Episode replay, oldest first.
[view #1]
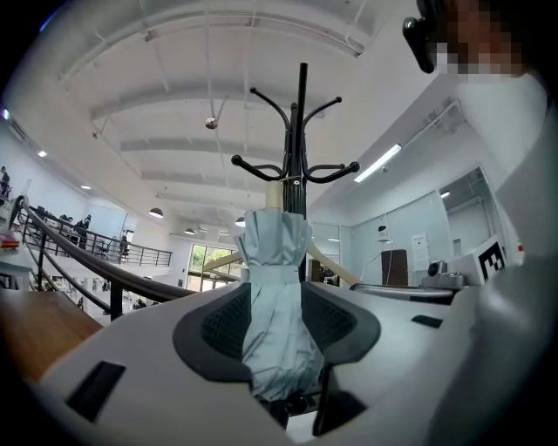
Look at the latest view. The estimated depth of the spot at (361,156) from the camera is 1.1 meters.
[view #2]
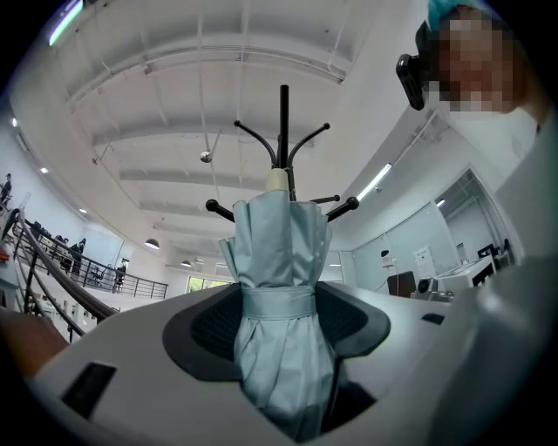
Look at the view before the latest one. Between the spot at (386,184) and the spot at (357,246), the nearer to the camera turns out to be the spot at (386,184).
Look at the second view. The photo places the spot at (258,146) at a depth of 2.3 meters.
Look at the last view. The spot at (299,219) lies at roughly 0.1 meters from the camera.
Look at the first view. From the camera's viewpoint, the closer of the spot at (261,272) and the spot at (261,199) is the spot at (261,272).
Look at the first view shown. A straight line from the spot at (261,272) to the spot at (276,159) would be 3.4 meters long.
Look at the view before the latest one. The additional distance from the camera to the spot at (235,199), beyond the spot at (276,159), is 1.5 meters.
